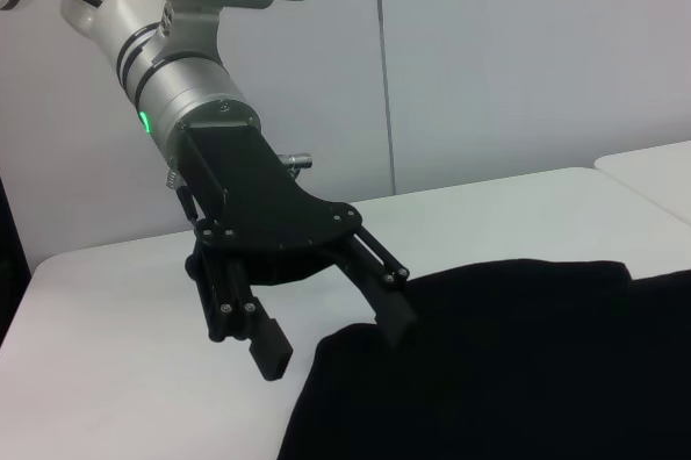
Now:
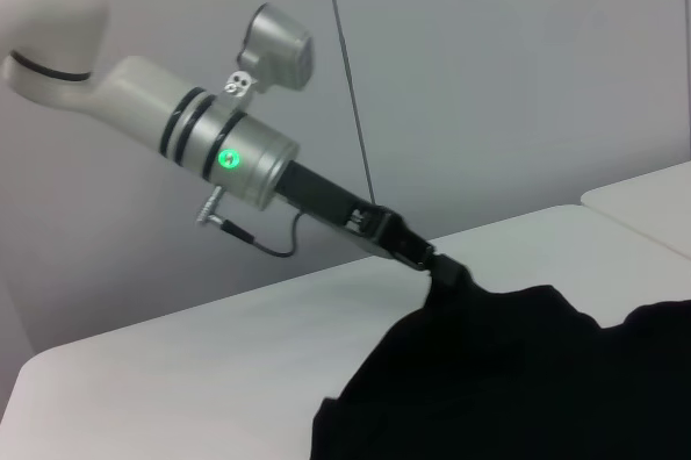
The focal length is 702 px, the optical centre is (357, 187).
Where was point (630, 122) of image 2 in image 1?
[653, 93]
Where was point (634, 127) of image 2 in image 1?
[657, 98]
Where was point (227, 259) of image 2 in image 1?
hidden
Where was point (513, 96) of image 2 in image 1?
[541, 55]
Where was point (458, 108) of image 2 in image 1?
[484, 61]
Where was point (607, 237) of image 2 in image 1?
[616, 200]
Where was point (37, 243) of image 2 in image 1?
[64, 149]
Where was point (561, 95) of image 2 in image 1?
[588, 59]
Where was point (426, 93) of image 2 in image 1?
[455, 42]
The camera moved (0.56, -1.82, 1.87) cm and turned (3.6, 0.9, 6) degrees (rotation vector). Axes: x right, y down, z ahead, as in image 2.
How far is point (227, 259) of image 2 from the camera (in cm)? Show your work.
Match in image 1: hidden, so can't triangulate
Depth by eye ~ 79.5 cm
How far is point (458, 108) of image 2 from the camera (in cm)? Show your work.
Match in image 1: (484, 61)
Lens distortion: small
Corrected for the turn = (484, 61) rotated by (-3.6, -0.9, -6) degrees = (460, 94)
Shift in y = 94 - 108 = -14 px
Pixels from centre = 94 - 187 = -93 px
Depth = (focal length * move down - pixels from centre * move ahead) / shift = (702 * (-1.82) - (-93) * 1.87) / (-14) = (-1277.64 - (-173.91)) / (-14) = -1103.73 / (-14) = 78.8 cm
